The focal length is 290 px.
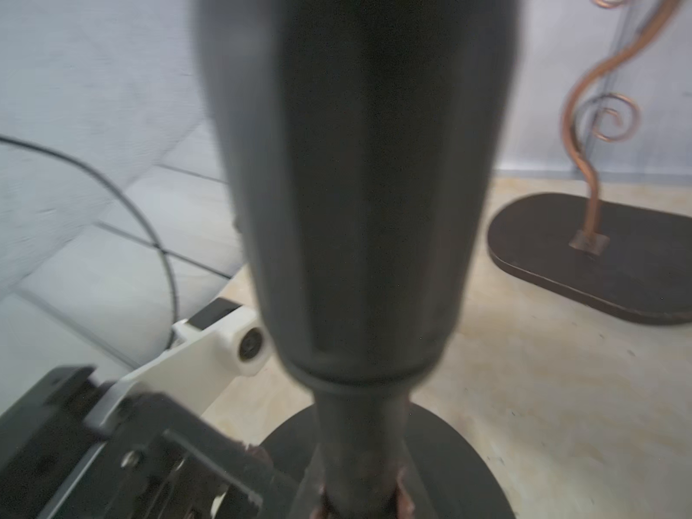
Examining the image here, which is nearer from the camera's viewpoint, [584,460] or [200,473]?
[200,473]

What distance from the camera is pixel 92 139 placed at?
460 millimetres

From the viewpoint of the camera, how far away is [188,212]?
0.563 meters

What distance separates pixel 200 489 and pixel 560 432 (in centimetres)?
26.4

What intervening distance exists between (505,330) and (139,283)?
578 mm

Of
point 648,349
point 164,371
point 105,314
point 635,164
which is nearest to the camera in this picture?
point 164,371

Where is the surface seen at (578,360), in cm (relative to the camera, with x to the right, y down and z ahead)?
(21.3, 8.7, 24.9)

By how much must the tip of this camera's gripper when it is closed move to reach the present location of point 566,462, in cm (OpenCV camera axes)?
(16.8, 9.3, 11.9)

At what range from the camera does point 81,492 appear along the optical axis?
0.096 meters

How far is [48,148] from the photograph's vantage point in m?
0.430

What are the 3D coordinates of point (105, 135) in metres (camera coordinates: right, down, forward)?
(-0.358, -0.172, 0.468)

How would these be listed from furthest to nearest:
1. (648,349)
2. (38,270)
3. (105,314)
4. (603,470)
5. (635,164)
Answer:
(105,314) > (38,270) > (635,164) > (648,349) > (603,470)

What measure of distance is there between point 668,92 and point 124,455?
0.522m

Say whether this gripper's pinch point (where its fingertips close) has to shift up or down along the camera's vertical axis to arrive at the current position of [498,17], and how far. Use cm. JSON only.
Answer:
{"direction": "up", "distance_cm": 8.3}

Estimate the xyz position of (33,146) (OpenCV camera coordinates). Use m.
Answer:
(-0.412, -0.139, 0.420)

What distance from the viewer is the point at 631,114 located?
1.078 feet

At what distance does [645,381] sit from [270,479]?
0.975ft

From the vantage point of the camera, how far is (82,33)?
1.420ft

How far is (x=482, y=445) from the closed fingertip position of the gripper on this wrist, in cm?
21.5

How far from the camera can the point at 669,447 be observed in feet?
0.623

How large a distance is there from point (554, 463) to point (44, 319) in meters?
0.661

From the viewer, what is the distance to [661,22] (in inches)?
6.40

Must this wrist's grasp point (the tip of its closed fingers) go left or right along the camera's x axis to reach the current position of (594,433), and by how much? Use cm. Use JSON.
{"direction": "right", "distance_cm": 19.3}

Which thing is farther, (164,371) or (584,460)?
(584,460)

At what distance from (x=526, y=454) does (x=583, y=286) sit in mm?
159

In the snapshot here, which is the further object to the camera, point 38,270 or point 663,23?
point 38,270

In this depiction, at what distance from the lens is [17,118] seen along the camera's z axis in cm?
40.7
